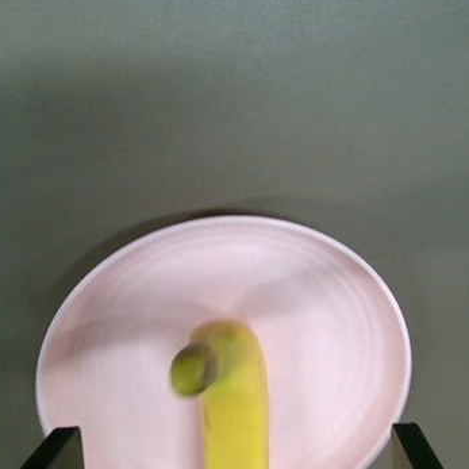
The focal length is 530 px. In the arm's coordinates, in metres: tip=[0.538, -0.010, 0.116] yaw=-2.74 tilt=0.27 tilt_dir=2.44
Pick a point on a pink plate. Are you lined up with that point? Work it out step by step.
Pink plate: pixel (337, 323)
Going straight down, the gripper lands at: (220, 285)
Offset right in the picture ≈ 0.061 m
Offset up in the picture ≈ -0.027 m
Picture right, in the arm's axes = (cos(yaw), sin(yaw)) = (cos(-2.74), sin(-2.74)) = (-0.920, -0.391)
Picture up, in the arm's axes = (-sin(yaw), cos(yaw)) = (0.391, -0.920)
Move = offset right · picture right + offset up · picture up = 0.061 · (-0.920, -0.391) + (-0.027) · (0.391, -0.920) = (-0.067, 0.001) m
Target = tip + move = (0.538, -0.010) + (-0.067, 0.001) = (0.471, -0.009) m
Length of the move = √((-0.067)² + 0.001²) = 0.067 m
Lined up (within 0.02 m)? 0.067 ≥ 0.02, so no
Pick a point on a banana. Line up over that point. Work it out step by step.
Banana: pixel (237, 458)
Going straight down, the gripper lands at: (220, 285)
Offset right in the picture ≈ 0.002 m
Offset up in the picture ≈ -0.069 m
Picture right, in the arm's axes = (cos(yaw), sin(yaw)) = (cos(-2.74), sin(-2.74)) = (-0.920, -0.391)
Picture up, in the arm's axes = (-sin(yaw), cos(yaw)) = (0.391, -0.920)
Move = offset right · picture right + offset up · picture up = 0.002 · (-0.920, -0.391) + (-0.069) · (0.391, -0.920) = (-0.029, 0.063) m
Target = tip + move = (0.538, -0.010) + (-0.029, 0.063) = (0.509, 0.053) m
Length of the move = √((-0.029)² + 0.063²) = 0.069 m
Lined up before moving (within 0.02 m)? 0.069 ≥ 0.02, so no
